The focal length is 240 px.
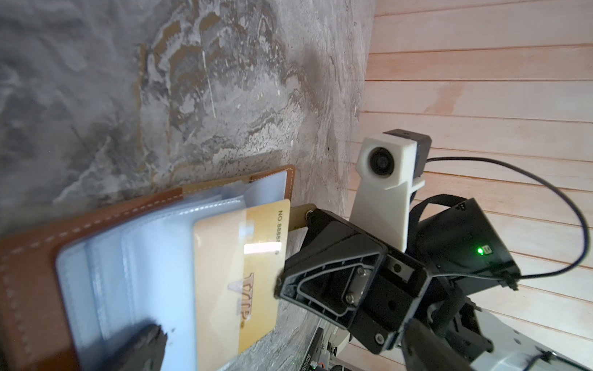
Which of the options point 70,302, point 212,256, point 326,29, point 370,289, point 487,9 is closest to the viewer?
point 70,302

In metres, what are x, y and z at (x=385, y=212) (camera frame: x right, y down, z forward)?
(0.068, 0.020, 0.193)

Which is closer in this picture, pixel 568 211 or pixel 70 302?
pixel 70 302

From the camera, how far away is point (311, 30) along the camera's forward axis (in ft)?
0.699

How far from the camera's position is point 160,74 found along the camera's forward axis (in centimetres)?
8.6

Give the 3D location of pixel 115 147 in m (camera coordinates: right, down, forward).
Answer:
(-0.058, -0.011, 0.074)

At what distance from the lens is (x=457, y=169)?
0.574 metres

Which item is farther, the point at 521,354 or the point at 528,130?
the point at 528,130

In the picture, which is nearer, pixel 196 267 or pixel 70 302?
pixel 70 302

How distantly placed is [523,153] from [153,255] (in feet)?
2.252

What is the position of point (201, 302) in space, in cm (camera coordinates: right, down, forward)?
(-4.3, 5.0, 10.6)

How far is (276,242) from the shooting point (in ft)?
0.451

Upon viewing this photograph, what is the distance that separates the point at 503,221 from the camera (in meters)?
0.561

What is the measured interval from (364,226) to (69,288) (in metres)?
0.192

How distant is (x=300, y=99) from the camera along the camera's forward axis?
21.4cm

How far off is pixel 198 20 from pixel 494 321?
1.269 ft

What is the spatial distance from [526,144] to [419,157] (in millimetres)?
516

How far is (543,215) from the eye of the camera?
537 millimetres

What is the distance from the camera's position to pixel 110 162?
0.073 m

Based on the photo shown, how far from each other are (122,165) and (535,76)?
27.46 inches

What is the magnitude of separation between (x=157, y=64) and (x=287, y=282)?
121 mm

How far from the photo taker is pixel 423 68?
1.861ft

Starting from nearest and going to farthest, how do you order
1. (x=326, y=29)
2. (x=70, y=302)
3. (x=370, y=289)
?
(x=70, y=302)
(x=370, y=289)
(x=326, y=29)
